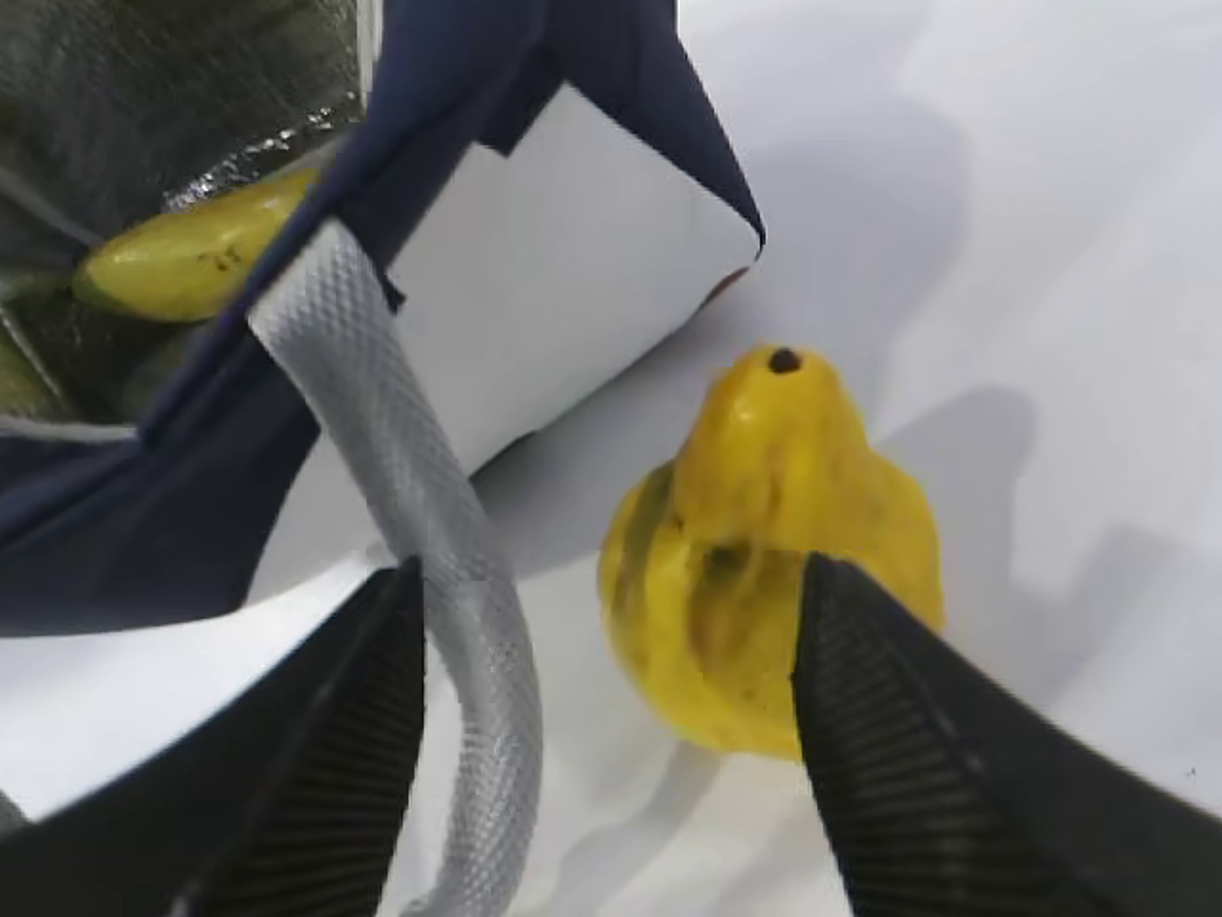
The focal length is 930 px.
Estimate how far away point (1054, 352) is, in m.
0.263
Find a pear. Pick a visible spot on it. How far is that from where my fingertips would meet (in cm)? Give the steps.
Where the fingertips would meet: pixel (606, 619), depth ≈ 12.1 cm
Pear: pixel (766, 545), depth ≈ 17.4 cm
Forward = object depth - fingertip depth = 17.4 - 12.1 = 5.3 cm
Right of the fingertips ≈ 2.9 cm
Down from the fingertips ≈ -0.3 cm
Total distance = sqrt(forward^2 + right^2 + down^2) = sqrt(5.3^2 + 2.9^2 + (-0.3)^2) = 6.0 cm
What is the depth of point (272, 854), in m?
0.070
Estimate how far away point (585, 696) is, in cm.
23.8
